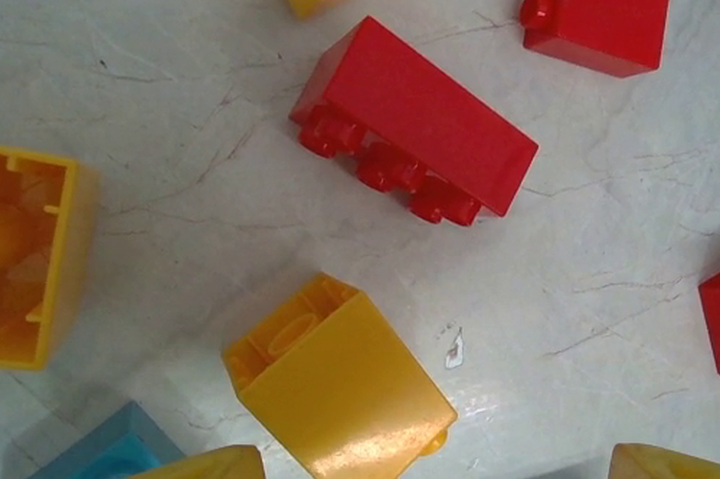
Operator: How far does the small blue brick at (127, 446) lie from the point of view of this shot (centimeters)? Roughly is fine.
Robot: 11 centimeters
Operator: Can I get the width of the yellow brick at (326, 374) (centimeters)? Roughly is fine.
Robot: 3 centimeters
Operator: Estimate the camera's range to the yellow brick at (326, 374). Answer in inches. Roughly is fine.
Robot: 4 inches
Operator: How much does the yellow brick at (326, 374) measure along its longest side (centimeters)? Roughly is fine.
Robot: 5 centimeters
